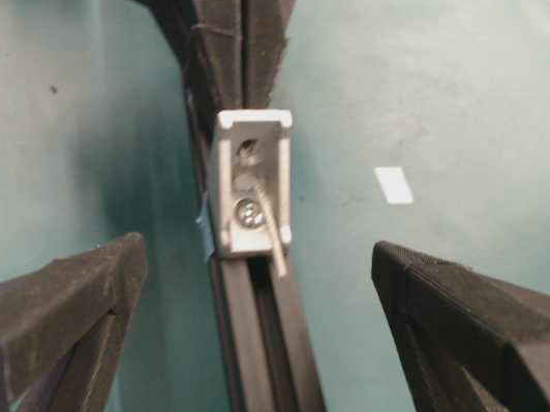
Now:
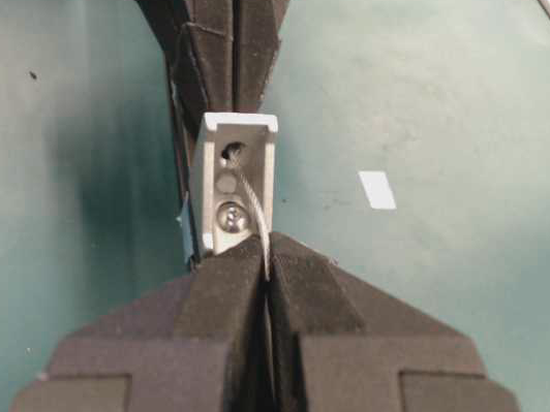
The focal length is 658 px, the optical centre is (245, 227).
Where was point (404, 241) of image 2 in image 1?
[423, 234]
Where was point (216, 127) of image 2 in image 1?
[231, 125]
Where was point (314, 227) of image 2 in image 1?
[332, 224]
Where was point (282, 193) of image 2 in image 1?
[300, 192]
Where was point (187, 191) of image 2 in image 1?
[205, 191]
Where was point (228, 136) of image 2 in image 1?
[243, 134]
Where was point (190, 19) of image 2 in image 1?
[199, 20]
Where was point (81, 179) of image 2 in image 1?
[102, 186]
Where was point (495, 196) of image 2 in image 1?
[513, 187]
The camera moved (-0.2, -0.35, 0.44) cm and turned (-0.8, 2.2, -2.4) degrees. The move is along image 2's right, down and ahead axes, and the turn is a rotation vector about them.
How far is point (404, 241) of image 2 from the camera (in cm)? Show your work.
Match in image 1: (423, 234)
Lens distortion: small
With the camera's turn undone = (423, 234) rotated by (0.8, -2.2, 2.4) degrees = (396, 232)
Parallax in y = 232 − 241 = -9 px, too small to triangulate
Depth ≈ 23.8 cm
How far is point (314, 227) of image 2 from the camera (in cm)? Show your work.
Match in image 1: (332, 224)
Lens distortion: small
With the camera's turn undone = (332, 224) rotated by (0.8, -2.2, 2.4) degrees = (307, 218)
Parallax in y = 218 − 227 = -9 px, too small to triangulate
Depth ≈ 23.4 cm
